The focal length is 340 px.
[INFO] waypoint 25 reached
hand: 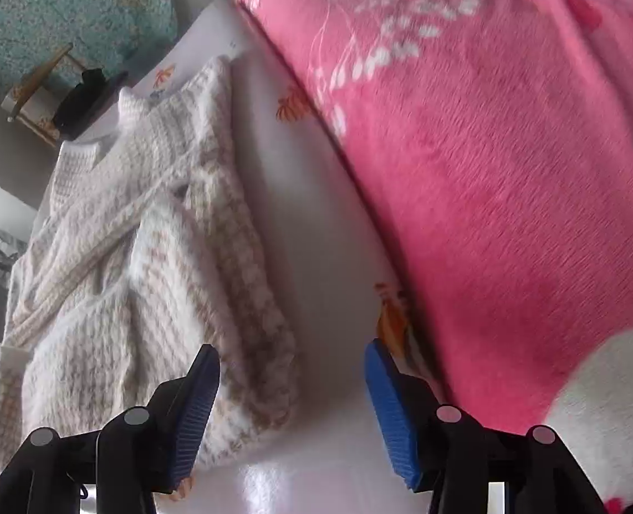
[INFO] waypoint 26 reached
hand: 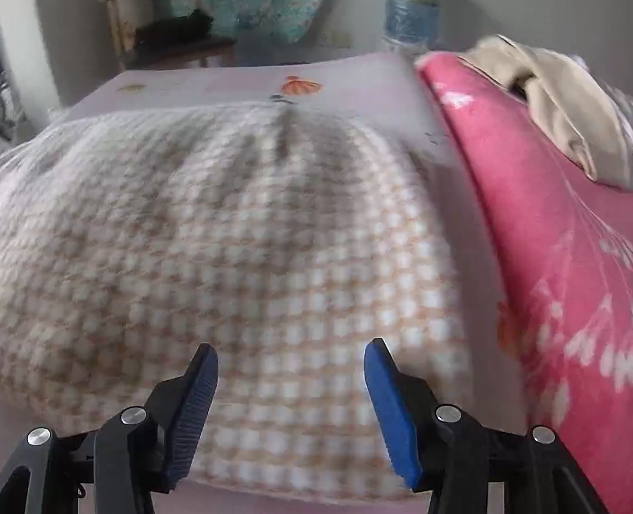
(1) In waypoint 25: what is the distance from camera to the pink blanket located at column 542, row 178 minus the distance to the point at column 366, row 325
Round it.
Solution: Close to -2 inches.
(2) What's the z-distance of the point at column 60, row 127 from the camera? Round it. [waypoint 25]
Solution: About 41 inches from the camera.
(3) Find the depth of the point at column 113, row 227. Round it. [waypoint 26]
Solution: Depth: 7 inches.
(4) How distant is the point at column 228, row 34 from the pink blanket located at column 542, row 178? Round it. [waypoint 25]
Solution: My estimate is 18 inches.
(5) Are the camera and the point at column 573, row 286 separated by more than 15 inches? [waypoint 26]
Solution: no
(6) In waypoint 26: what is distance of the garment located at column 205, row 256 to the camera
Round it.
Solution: It's about 7 inches away.
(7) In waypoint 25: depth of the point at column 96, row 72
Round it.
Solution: About 43 inches from the camera.
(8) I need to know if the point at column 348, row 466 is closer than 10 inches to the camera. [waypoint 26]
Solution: yes
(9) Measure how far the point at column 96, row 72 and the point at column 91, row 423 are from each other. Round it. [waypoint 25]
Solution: I get 61 inches.
